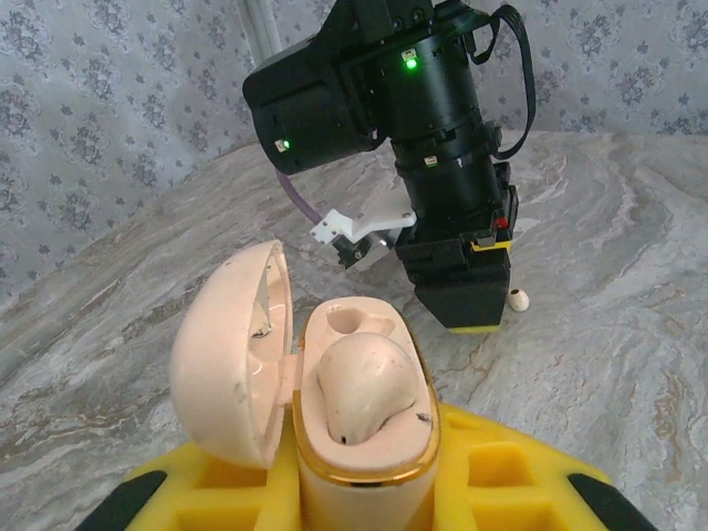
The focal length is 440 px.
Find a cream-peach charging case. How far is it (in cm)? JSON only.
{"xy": [237, 376], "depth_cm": 6.0}
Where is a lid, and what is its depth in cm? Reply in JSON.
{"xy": [235, 336], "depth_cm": 6.2}
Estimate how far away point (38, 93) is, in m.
0.503
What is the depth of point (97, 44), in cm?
55.2
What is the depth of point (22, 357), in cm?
40.1
